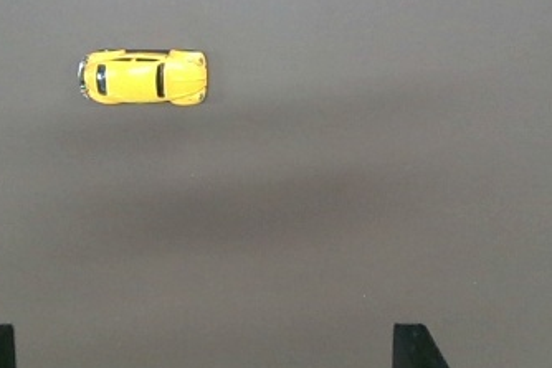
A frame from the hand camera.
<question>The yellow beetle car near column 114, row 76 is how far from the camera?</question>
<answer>21.1 inches.</answer>
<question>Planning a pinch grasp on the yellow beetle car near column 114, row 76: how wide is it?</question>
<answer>1.8 inches.</answer>
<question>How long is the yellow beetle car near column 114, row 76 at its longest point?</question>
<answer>4.2 inches.</answer>
